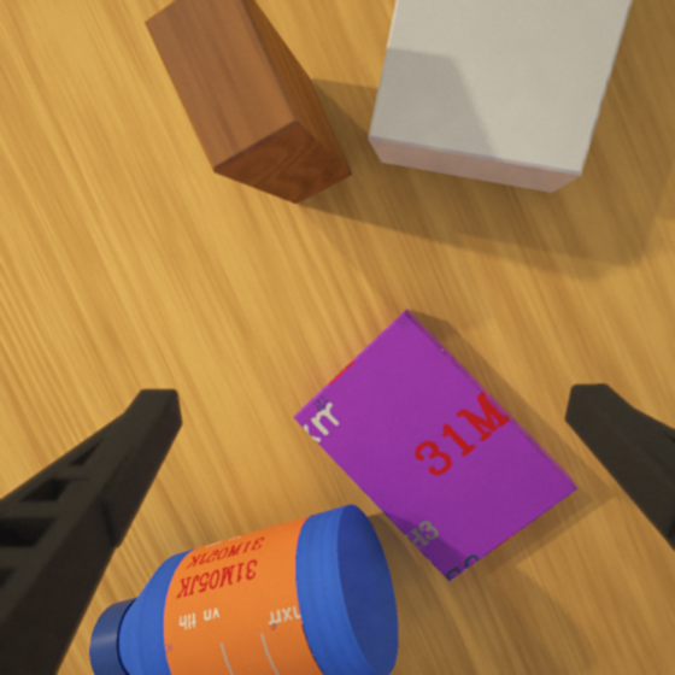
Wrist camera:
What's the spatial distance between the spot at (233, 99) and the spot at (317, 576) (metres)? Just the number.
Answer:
0.14
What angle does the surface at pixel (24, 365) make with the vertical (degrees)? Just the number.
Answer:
90
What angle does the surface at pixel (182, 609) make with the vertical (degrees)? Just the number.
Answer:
46
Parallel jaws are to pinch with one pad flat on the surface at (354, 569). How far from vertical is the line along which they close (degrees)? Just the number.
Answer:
90
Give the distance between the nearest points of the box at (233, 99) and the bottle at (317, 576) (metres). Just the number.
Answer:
0.11
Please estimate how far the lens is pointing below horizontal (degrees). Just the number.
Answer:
75
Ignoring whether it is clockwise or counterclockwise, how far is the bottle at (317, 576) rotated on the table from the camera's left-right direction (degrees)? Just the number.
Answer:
23
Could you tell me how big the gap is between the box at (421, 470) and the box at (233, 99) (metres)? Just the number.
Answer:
0.05
